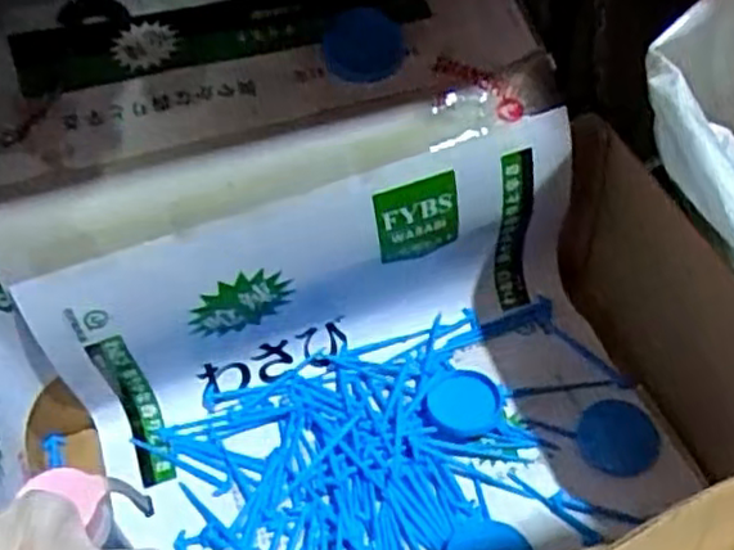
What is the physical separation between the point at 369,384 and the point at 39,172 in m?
0.40

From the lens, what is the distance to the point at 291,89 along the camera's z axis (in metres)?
0.76

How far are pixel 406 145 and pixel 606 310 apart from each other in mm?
371

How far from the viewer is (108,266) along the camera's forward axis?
74.0 centimetres

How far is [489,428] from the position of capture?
85.4cm

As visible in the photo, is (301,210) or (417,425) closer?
(301,210)

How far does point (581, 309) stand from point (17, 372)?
63.6cm

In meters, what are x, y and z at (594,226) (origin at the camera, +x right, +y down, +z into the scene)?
(0.263, -0.056, 0.954)

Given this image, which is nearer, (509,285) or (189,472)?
(189,472)

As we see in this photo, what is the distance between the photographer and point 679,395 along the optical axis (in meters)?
1.03

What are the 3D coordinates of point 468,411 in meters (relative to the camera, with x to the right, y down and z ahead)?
(0.106, 0.143, 0.865)

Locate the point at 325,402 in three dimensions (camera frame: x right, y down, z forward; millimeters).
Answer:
(-44, 136, 887)

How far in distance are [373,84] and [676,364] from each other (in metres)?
0.53

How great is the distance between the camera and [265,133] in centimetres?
75.7

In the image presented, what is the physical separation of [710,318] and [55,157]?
74.4 cm

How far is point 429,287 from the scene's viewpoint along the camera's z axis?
2.985 ft

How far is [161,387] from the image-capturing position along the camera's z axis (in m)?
0.87

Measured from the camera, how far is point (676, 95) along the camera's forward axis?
26.60 inches

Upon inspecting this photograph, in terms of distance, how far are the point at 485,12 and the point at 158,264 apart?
0.41 metres

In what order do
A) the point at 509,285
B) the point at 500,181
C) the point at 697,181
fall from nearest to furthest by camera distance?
the point at 697,181, the point at 500,181, the point at 509,285

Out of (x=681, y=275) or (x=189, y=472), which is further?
(x=681, y=275)

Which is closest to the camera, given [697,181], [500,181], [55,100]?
[697,181]

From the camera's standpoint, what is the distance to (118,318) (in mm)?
773
